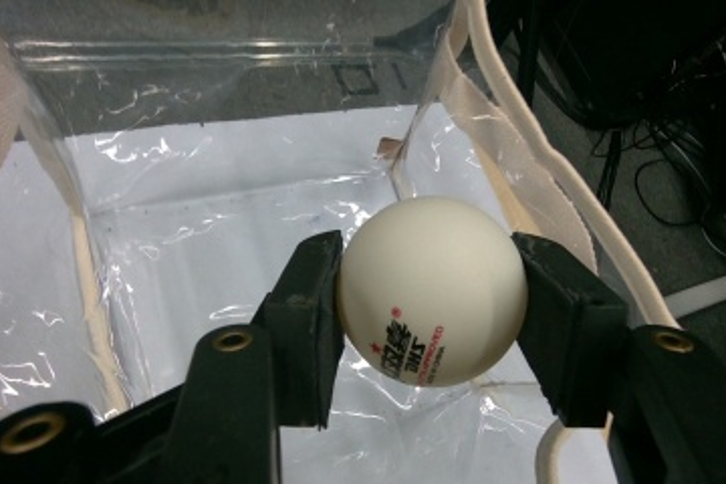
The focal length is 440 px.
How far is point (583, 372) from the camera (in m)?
0.072
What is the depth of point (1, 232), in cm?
28.3
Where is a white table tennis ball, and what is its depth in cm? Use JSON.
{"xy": [430, 277], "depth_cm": 7.7}
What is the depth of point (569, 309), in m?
0.071
